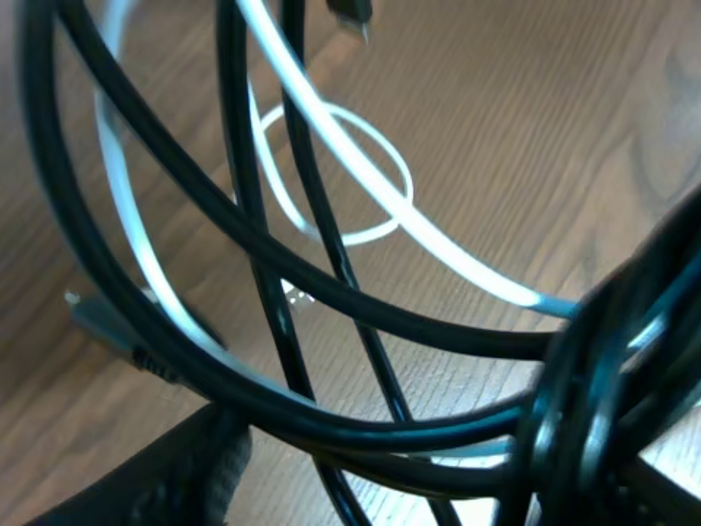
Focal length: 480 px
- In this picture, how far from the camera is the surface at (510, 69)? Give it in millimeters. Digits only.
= 300
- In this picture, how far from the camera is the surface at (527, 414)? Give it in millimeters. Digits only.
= 68
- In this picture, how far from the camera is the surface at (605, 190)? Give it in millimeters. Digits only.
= 290
